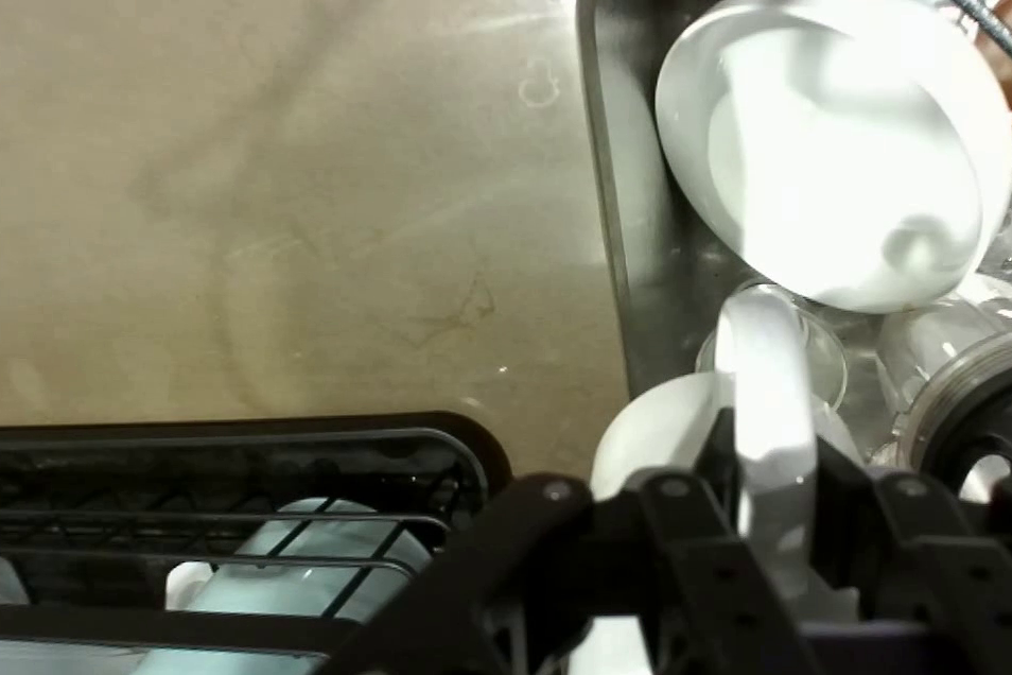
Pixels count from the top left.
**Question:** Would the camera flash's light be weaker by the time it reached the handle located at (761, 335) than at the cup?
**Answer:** No

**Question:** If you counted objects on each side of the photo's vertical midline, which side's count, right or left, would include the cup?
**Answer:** Right

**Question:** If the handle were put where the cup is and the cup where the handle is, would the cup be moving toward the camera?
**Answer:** Yes

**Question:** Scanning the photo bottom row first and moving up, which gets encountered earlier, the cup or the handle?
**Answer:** The handle

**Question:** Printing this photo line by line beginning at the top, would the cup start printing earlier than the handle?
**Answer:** Yes

